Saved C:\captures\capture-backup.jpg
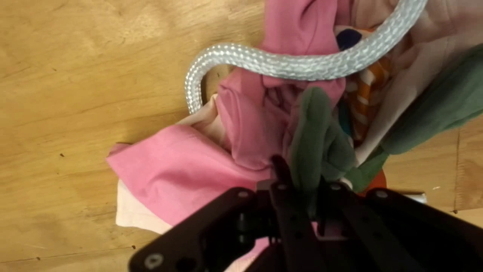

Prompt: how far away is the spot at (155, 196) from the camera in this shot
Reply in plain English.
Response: Depth: 242 mm.

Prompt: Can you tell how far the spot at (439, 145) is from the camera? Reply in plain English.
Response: The depth is 247 mm.

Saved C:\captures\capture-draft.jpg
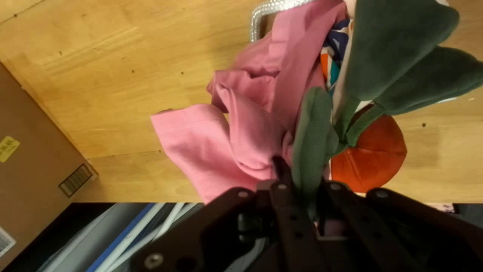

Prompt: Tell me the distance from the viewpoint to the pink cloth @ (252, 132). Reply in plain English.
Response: Its depth is about 184 mm.

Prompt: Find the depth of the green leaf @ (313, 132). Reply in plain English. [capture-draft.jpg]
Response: 143 mm, roughly.

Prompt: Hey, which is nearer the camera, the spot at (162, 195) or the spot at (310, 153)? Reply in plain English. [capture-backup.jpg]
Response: The spot at (310, 153), by the look of it.

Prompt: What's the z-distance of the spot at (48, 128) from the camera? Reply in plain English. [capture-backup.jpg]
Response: Roughly 290 mm.

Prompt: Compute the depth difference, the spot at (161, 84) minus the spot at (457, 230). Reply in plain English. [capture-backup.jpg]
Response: The spot at (161, 84) sits 156 mm further back.

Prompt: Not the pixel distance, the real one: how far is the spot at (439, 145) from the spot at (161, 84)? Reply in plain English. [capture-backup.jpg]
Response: They're about 256 mm apart.

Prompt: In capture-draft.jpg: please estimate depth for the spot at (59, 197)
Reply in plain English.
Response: Maybe 604 mm.

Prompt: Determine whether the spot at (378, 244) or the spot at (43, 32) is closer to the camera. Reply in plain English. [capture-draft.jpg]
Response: The spot at (378, 244) is nearer the lens.

